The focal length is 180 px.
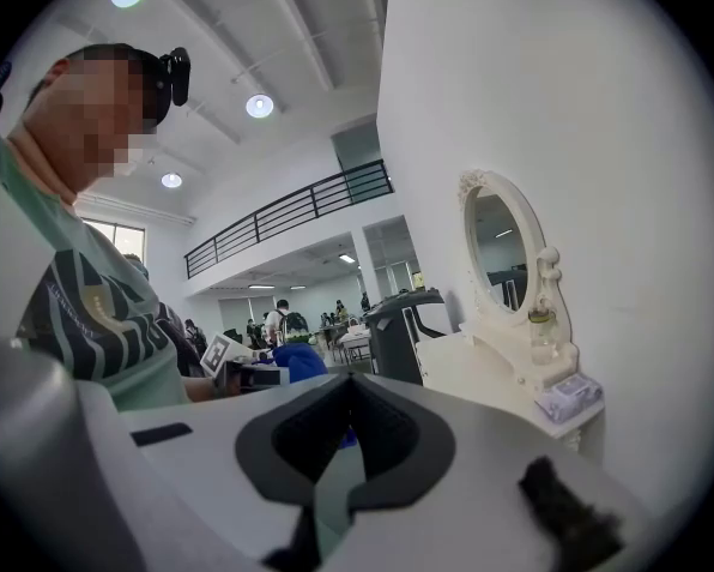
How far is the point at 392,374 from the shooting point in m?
1.50

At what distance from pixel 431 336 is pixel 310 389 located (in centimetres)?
155.7

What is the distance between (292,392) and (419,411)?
5.8cm

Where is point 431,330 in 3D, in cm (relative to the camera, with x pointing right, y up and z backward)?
(63.5, -37.6, -146.2)

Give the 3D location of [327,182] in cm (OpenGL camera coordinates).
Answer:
(-67.3, 242.7, -386.8)

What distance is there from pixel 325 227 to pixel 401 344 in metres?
3.12

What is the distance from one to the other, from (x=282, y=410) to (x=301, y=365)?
0.18 metres

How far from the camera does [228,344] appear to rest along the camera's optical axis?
9.69 inches

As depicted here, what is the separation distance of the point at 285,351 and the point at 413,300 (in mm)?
1438

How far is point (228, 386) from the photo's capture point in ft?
0.69

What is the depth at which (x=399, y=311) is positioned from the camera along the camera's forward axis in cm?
153.8

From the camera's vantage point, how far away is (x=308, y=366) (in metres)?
0.23

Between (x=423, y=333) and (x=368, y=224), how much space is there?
2777 mm

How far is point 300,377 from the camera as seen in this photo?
219 mm

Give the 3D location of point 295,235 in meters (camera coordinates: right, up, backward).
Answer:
(-1.418, 1.162, -3.942)

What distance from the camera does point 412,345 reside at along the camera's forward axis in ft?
4.85

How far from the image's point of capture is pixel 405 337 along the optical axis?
1501mm

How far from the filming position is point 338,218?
12.351 feet
